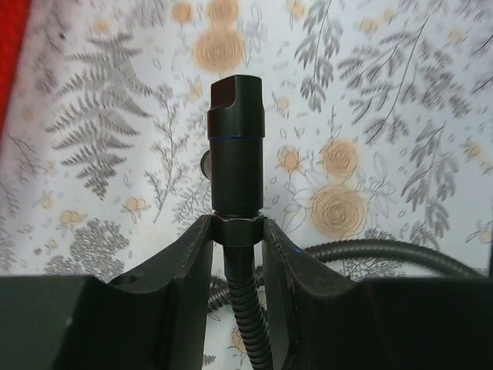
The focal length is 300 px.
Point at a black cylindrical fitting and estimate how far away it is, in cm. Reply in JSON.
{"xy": [236, 115], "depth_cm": 12.4}
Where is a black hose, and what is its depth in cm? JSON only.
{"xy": [360, 248], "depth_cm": 21.3}
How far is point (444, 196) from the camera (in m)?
0.221
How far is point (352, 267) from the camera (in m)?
0.219
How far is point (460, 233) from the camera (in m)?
0.215
